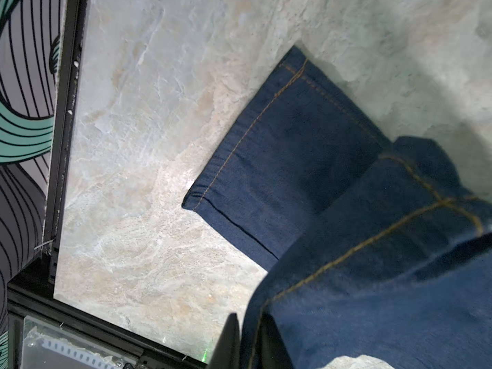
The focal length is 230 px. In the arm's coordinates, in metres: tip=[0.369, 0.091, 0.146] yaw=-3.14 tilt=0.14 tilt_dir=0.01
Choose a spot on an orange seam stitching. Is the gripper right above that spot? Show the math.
Orange seam stitching: at (300, 70)
Where the gripper would land: (263, 181)
Error right in the image ≈ 0.024 m
Error up in the image ≈ 0.086 m
Image right, in the arm's axes = (cos(yaw), sin(yaw)) = (cos(-3.14), sin(-3.14)) = (-1.000, -0.002)
Image up, in the arm's axes = (-sin(yaw), cos(yaw)) = (0.002, -1.000)
Move = error right × image right + error up × image up = 0.024 × (-1.000, -0.002) + 0.086 × (0.002, -1.000) = (-0.024, -0.086) m
New position = tip + move = (0.369, 0.091) + (-0.024, -0.086) = (0.345, 0.005) m
Length of the move = √((-0.024)² + (-0.086)²) = 0.089 m
Lined up (within 0.02 m)? 0.089 ≥ 0.02, so no
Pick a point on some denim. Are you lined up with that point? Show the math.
Denim: at (472, 325)
Where the gripper would land: (263, 181)
Error right in the image ≈ 0.224 m
Error up in the image ≈ -0.136 m
Image right, in the arm's axes = (cos(yaw), sin(yaw)) = (cos(-3.14), sin(-3.14)) = (-1.000, -0.002)
Image up, in the arm's axes = (-sin(yaw), cos(yaw)) = (0.002, -1.000)
Move = error right × image right + error up × image up = 0.224 × (-1.000, -0.002) + (-0.136) × (0.002, -1.000) = (-0.224, 0.136) m
New position = tip + move = (0.369, 0.091) + (-0.224, 0.136) = (0.145, 0.227) m
Length of the move = √((-0.224)² + 0.136²) = 0.262 m
Lined up (within 0.02 m)? 0.262 ≥ 0.02, so no
